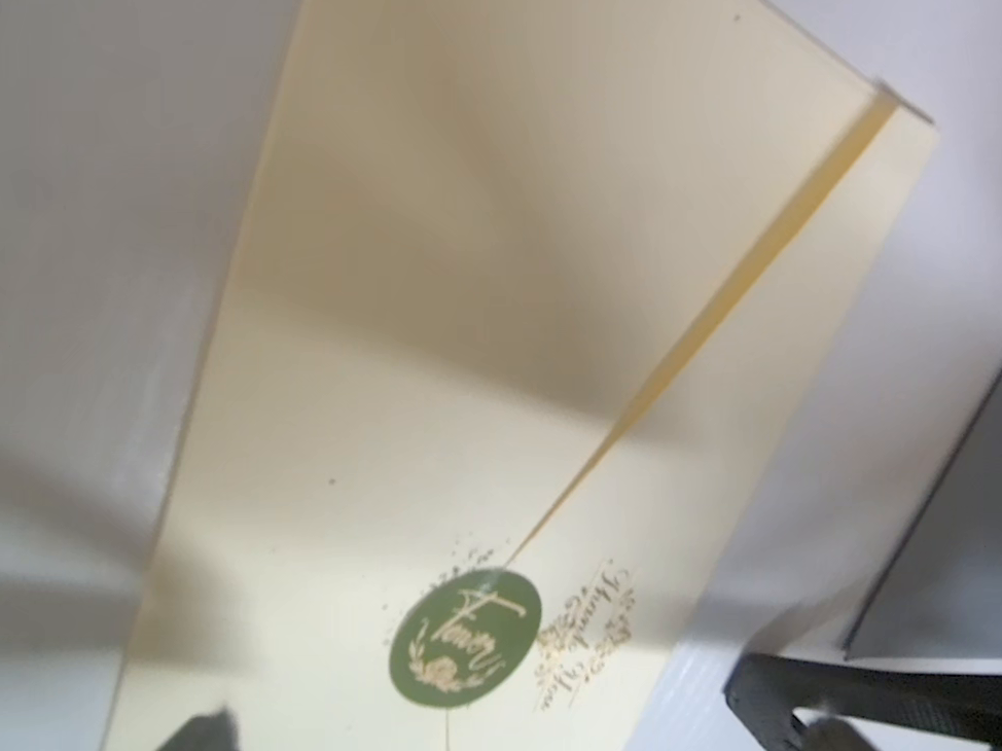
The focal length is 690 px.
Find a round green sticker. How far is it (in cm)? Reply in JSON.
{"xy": [464, 638], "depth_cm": 12.8}
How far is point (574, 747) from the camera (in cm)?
15.5
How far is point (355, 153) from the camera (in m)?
0.088
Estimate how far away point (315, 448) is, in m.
0.102
